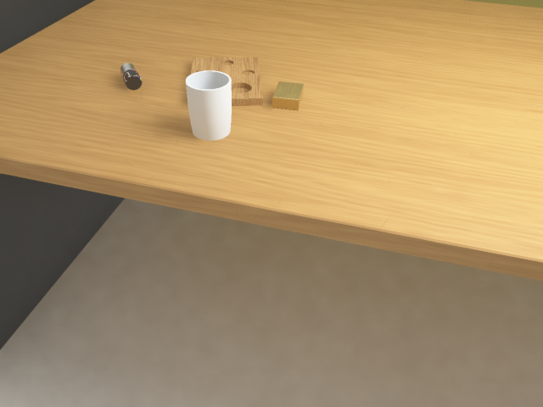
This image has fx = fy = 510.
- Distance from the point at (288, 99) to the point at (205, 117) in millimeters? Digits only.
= 151
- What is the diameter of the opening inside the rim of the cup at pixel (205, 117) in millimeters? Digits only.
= 56
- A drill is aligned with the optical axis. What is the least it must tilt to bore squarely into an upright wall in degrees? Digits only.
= 39
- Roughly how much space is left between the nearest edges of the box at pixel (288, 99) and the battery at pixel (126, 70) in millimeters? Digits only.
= 216
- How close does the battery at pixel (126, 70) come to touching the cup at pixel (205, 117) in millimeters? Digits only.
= 148
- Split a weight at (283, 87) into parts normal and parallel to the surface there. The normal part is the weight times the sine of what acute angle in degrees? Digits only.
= 90
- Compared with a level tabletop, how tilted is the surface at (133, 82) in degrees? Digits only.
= 90
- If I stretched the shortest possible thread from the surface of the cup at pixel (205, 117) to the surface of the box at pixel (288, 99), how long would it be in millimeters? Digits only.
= 83
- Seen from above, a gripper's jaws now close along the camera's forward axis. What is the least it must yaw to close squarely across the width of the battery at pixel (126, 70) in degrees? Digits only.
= 67
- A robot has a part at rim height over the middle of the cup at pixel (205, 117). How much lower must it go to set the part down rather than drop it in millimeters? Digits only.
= 74
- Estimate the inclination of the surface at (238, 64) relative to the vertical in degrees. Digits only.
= 90
